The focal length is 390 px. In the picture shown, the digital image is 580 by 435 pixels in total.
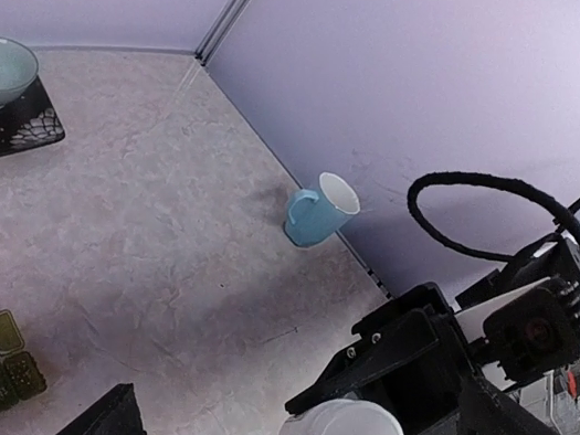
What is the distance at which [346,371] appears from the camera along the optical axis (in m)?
0.160

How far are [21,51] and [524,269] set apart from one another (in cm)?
61.2

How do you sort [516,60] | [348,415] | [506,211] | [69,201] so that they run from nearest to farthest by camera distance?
1. [348,415]
2. [69,201]
3. [516,60]
4. [506,211]

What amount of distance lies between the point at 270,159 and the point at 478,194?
401 millimetres

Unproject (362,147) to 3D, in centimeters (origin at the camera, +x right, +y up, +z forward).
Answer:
(14.4, 13.9, 75.8)

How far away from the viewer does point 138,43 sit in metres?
0.732

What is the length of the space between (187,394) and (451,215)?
1.808ft

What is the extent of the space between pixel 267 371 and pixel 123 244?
234 millimetres

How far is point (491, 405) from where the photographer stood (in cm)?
7.5

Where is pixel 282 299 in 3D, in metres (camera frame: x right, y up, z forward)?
(-0.011, -0.117, 0.548)

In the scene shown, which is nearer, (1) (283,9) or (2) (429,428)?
(2) (429,428)

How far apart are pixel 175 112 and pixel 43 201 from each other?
325 millimetres

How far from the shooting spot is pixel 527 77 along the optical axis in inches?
21.61

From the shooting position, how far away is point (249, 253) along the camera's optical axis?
0.565 m

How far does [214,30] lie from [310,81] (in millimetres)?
289

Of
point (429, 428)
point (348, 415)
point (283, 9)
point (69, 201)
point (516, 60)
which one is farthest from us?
point (283, 9)

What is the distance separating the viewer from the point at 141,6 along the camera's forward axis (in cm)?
65.5

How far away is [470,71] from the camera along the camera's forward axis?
60.4 cm

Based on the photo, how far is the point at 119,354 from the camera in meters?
0.357

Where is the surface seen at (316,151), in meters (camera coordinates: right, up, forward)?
(0.056, 0.139, 0.819)

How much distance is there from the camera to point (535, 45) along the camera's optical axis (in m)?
0.525

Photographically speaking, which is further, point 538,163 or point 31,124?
point 538,163
